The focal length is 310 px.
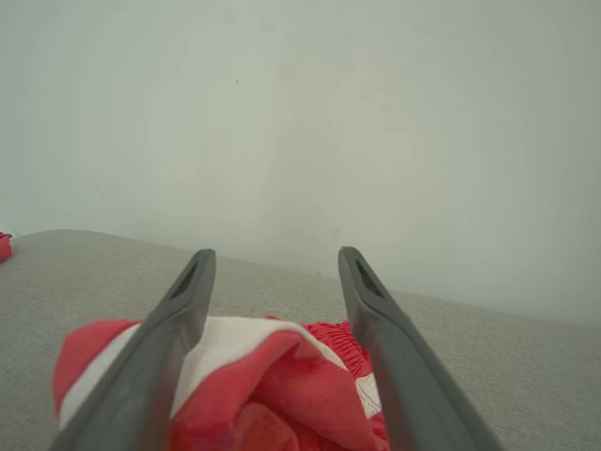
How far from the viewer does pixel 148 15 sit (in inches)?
21.97

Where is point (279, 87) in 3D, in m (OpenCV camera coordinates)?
(-0.034, -0.222, 0.514)

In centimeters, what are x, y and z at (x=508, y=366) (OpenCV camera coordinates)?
(17.2, 11.6, 24.8)

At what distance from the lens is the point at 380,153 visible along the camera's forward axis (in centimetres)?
48.9

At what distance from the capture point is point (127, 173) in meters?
0.685

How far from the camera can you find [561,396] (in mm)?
222

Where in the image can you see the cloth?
(263, 381)

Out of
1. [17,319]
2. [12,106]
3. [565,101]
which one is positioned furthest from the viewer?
[12,106]

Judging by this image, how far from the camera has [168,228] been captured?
690 mm

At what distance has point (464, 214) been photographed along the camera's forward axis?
472 mm

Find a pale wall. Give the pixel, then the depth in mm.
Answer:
(325, 125), 506 mm

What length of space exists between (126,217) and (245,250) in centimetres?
32.6

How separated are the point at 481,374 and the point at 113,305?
0.336 metres

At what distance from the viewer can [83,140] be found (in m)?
0.703

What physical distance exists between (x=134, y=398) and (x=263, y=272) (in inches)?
12.80

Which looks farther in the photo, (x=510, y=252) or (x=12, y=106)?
(x=12, y=106)

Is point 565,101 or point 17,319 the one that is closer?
point 17,319

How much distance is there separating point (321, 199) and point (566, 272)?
378 mm

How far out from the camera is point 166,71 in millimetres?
577
